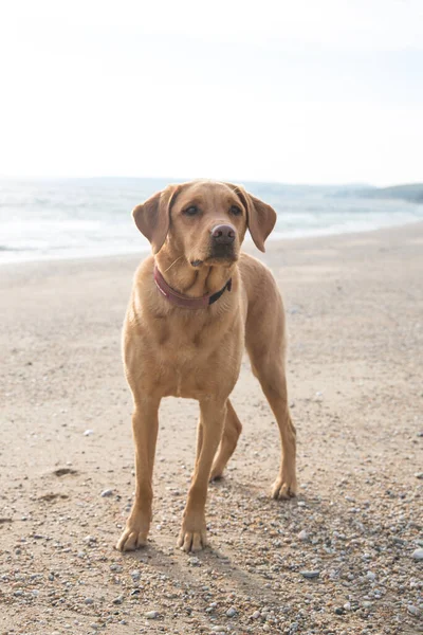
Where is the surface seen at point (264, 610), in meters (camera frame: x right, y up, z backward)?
(0.24, -1.34, -3.02)

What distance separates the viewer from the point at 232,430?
453cm

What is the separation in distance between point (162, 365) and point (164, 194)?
3.01 feet

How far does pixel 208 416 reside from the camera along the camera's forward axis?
359cm

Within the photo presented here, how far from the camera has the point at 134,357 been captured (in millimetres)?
3467

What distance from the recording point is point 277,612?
3.01 metres

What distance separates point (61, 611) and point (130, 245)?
1821cm

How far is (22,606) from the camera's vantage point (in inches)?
117

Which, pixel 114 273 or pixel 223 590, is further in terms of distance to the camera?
pixel 114 273

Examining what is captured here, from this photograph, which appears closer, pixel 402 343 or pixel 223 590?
pixel 223 590

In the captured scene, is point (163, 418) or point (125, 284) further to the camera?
point (125, 284)

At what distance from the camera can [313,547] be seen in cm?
362

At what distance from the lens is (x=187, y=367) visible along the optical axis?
341 centimetres

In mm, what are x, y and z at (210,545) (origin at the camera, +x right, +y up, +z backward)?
(-3, -1256, -3648)

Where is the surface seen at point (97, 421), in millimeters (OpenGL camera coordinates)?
(-940, -862, -5477)

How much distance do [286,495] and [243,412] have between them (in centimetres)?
166

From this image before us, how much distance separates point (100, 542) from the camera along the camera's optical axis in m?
3.61

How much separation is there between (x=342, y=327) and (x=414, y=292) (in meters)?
3.54

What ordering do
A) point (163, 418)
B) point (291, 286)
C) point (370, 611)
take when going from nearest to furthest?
point (370, 611) → point (163, 418) → point (291, 286)

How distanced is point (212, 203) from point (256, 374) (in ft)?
4.38

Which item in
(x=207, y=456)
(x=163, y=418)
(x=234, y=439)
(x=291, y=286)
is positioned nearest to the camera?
(x=207, y=456)

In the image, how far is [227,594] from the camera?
3.16 metres

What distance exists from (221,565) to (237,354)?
43.5 inches
